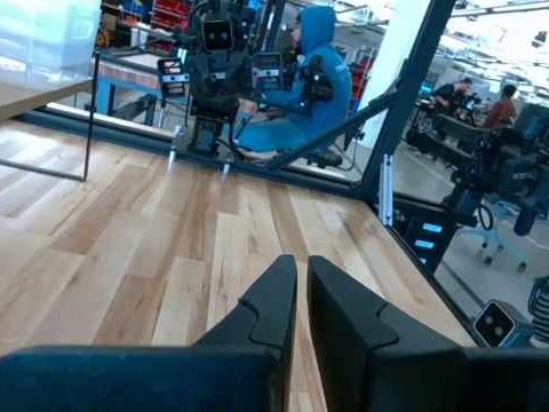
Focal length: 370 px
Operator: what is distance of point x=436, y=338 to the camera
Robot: ~2.4 inches.
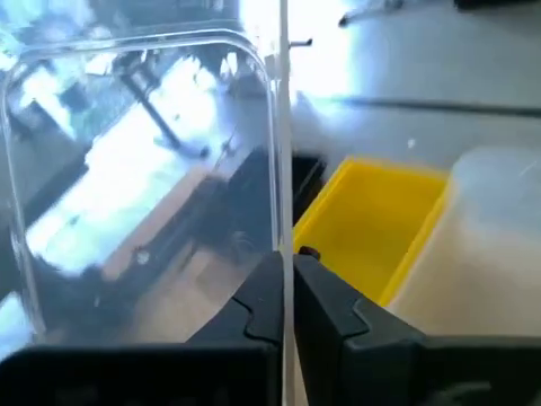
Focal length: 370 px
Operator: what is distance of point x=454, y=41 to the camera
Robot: ~94.7 inches.
